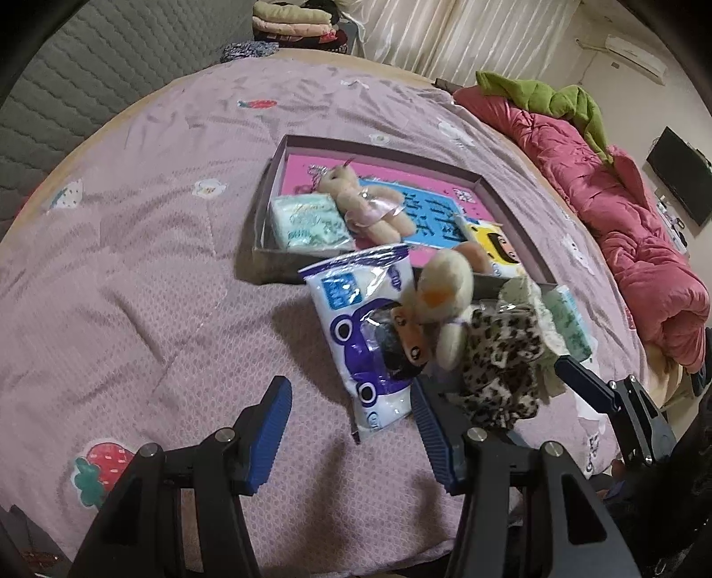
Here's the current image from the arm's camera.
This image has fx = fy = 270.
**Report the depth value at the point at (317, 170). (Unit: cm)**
It's about 25.0 centimeters away.

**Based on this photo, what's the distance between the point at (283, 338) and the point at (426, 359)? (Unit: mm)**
Best guess: 95 millimeters.

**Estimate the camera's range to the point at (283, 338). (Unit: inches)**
Approximately 6.8 inches.

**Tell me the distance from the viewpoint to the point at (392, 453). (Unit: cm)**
Looks like 15.6 centimeters.

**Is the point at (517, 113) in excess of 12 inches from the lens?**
yes

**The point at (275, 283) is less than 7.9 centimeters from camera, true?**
no

